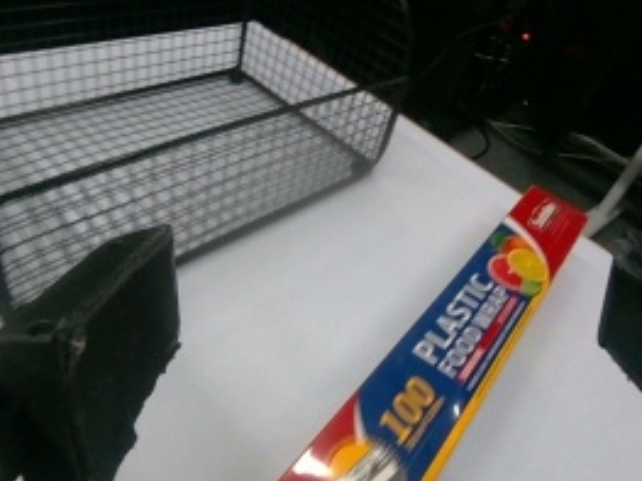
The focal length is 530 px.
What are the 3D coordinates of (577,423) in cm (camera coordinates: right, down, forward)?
(16.5, 11.8, 33.6)

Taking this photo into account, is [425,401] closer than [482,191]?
Yes

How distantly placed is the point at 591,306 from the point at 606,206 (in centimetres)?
136.0

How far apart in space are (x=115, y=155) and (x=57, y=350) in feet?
1.33

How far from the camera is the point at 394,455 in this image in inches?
9.33

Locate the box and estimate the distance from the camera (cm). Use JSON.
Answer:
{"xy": [455, 355], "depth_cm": 28.7}

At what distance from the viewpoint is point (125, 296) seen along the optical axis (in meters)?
0.07

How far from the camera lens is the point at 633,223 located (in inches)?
66.50

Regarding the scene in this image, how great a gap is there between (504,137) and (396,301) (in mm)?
1704

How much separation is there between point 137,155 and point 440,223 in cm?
27.2

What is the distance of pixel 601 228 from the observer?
1620 mm

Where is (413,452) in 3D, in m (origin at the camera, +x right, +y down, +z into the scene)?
(0.042, 0.096, 0.239)

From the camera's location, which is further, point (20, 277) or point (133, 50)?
point (133, 50)

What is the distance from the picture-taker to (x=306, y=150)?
0.49 meters

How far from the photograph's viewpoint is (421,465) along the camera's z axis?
0.773 ft

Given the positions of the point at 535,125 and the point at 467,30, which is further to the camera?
the point at 535,125

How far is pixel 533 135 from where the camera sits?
197.7cm

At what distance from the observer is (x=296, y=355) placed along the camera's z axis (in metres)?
0.33

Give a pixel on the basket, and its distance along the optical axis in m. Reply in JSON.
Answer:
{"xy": [123, 123], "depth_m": 0.464}
